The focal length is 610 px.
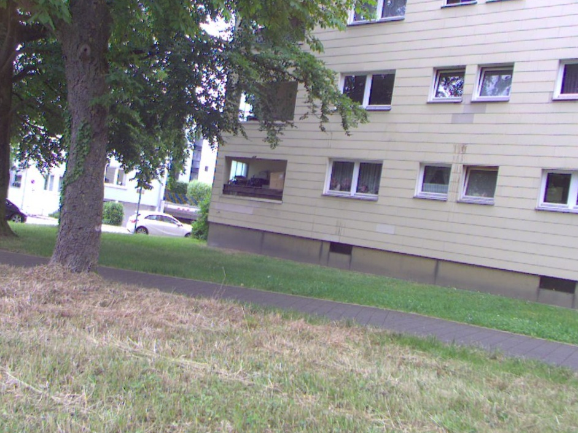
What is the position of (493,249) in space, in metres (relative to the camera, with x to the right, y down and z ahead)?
(5.25, 0.86, 16.50)

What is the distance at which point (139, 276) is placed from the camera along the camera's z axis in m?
11.1

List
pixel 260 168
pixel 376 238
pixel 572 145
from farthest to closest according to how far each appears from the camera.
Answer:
pixel 260 168 → pixel 376 238 → pixel 572 145

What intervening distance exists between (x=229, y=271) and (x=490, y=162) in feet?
25.3

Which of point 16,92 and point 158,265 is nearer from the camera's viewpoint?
point 158,265

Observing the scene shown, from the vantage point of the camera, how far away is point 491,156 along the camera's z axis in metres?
16.8

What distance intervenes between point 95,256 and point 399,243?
11.8 metres

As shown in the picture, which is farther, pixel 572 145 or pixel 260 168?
pixel 260 168

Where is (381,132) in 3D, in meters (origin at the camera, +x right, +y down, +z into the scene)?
(2.72, -2.40, 18.70)

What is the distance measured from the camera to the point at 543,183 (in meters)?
16.1

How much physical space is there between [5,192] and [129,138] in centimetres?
404

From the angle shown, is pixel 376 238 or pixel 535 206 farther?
pixel 376 238

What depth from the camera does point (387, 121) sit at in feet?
61.1

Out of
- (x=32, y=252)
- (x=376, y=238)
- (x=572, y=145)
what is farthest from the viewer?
(x=376, y=238)

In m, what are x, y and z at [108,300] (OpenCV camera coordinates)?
(-2.04, 0.91, 6.62)

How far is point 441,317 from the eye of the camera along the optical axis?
10.6m

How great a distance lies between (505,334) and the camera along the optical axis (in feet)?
31.6

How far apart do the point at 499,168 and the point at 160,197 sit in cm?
3466

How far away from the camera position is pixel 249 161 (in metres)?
23.7

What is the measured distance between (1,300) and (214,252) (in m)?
13.4

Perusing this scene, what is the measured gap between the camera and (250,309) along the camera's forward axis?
802 cm

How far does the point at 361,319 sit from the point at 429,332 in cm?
107

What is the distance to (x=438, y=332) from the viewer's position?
8.77 m
